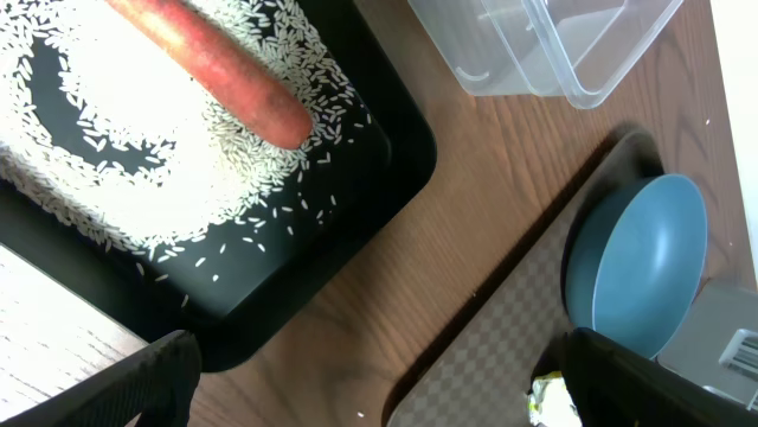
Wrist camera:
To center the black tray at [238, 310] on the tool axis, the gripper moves 3.4 in to the left and 3.2 in down.
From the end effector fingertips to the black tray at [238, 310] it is 6.4 in.
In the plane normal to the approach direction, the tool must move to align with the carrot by 3.2 in to the left and 2.4 in up.
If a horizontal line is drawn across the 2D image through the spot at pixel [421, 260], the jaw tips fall below it.
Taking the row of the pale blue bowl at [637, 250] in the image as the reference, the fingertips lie below it.
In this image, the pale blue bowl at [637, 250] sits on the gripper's right.
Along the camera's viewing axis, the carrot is 7.1 in out.
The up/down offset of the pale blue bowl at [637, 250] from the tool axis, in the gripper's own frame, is 6.0 in down.
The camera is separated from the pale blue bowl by 16.9 in.
